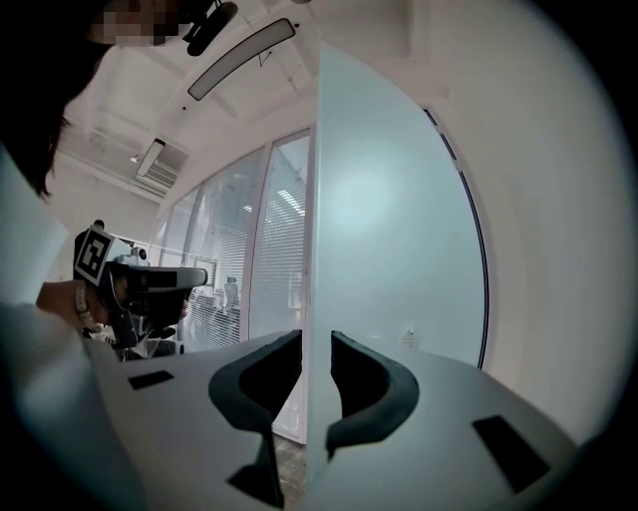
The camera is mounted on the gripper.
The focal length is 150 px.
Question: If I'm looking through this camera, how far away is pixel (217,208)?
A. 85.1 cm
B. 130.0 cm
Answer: B

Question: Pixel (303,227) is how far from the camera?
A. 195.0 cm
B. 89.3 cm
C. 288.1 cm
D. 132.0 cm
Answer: B

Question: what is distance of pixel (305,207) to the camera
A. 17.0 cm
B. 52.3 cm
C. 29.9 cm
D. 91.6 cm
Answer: D

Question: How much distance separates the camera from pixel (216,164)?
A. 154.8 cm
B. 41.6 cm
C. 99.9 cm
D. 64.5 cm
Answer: A

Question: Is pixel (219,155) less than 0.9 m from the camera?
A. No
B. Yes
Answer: A

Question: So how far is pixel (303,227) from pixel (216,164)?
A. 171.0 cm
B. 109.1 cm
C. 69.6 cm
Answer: A

